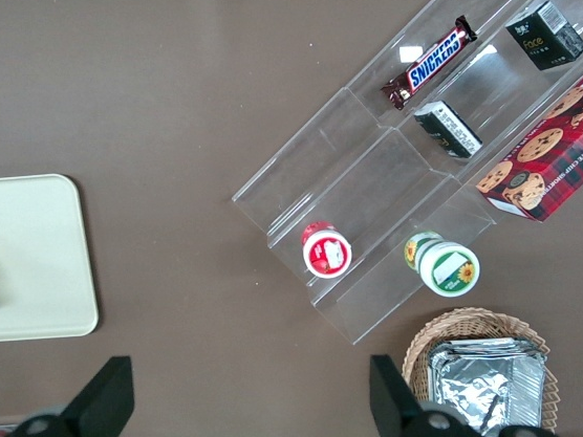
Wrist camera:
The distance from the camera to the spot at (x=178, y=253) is 63.4 cm.
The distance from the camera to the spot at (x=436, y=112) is 46.0 cm.
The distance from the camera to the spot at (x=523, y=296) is 64.3 cm.
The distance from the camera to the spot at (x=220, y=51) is 58.0 cm.
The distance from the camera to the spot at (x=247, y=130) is 60.1 cm.
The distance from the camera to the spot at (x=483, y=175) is 53.4 cm.
